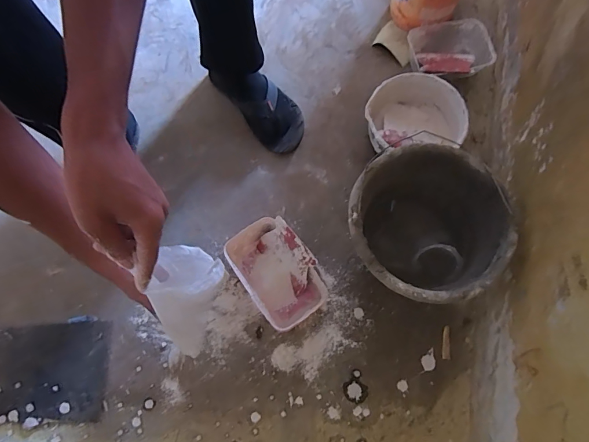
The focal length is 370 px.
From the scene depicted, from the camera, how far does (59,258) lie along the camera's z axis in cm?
72.4

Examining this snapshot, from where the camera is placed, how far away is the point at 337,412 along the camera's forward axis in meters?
0.609

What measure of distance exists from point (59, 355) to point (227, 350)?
0.299 meters

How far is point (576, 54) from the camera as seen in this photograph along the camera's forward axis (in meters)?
0.504

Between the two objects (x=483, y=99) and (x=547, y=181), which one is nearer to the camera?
(x=547, y=181)

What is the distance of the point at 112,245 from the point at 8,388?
53.1 centimetres

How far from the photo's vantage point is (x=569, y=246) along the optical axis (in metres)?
0.438

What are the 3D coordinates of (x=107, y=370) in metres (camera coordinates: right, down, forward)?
(-0.328, 0.265, 0.650)

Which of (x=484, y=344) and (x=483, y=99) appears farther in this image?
(x=483, y=99)

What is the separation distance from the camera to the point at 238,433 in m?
0.608

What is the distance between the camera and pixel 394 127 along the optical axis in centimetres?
73.7

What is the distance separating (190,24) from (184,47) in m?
0.055

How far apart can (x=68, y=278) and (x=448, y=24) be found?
3.133 ft

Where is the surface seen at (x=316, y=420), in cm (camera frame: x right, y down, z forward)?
(3.9, 34.2, 60.8)

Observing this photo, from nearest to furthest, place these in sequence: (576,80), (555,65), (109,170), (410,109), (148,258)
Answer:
(109,170) < (148,258) < (576,80) < (555,65) < (410,109)

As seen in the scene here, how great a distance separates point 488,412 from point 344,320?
0.895 feet

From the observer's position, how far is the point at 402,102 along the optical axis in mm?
772

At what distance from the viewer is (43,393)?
64.0 cm

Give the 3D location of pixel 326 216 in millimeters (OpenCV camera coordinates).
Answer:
(66, -7, 728)

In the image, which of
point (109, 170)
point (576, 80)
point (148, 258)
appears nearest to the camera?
point (109, 170)

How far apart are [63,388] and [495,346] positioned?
0.736 metres

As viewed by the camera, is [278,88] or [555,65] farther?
[278,88]

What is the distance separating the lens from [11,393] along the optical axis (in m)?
0.647
